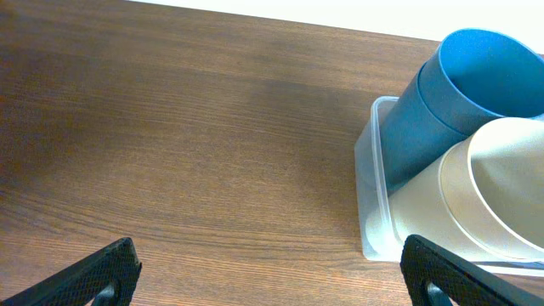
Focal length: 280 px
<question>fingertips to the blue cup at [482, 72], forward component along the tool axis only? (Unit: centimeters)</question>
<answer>19.3 centimetres</answer>
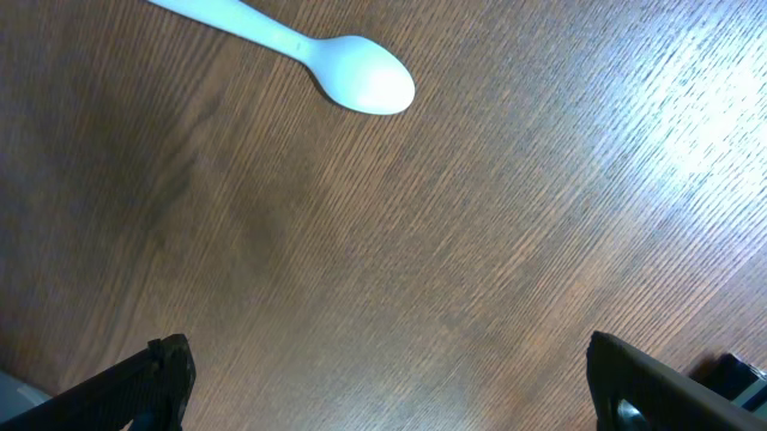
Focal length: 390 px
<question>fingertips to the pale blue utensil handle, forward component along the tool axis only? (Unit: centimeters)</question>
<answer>14.0 centimetres</answer>
